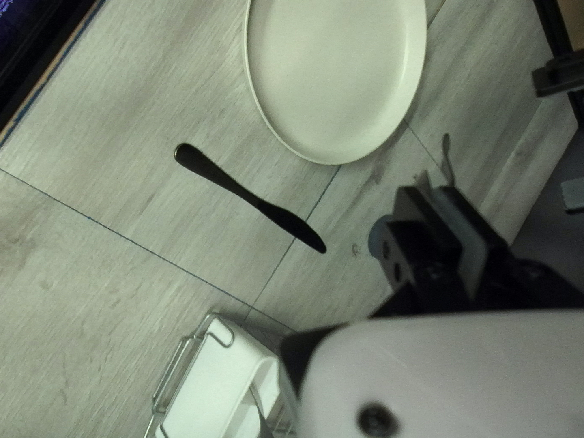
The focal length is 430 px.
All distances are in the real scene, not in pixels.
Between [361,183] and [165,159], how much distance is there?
0.27m

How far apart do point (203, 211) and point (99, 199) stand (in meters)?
0.10

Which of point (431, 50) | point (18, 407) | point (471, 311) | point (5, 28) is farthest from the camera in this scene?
point (431, 50)

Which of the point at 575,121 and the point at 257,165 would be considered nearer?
the point at 257,165

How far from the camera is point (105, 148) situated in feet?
1.19

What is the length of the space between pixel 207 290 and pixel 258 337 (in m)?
0.10

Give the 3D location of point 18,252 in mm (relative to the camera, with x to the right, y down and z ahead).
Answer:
(-225, 27, 341)

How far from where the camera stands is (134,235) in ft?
1.31

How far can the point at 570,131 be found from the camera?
0.87 metres

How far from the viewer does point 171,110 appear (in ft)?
1.28

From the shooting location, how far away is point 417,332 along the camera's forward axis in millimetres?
84

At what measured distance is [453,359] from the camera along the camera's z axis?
78 mm

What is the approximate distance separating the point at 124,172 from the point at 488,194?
1.992 ft

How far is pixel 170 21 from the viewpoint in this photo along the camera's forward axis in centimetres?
37.1

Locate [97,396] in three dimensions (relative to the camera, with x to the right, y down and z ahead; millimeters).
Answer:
(-192, 176, 418)

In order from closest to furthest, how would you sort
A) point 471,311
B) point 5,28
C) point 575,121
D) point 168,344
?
1. point 471,311
2. point 5,28
3. point 168,344
4. point 575,121

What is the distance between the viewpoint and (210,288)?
46.7 cm

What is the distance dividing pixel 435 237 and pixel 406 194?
0.03 meters

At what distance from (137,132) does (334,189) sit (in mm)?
253

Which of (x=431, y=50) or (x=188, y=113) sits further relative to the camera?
(x=431, y=50)

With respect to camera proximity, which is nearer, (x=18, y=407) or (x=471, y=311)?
(x=471, y=311)

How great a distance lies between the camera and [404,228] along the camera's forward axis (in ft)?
0.48

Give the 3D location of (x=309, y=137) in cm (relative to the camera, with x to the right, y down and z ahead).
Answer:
(1.9, -9.1, 49.2)
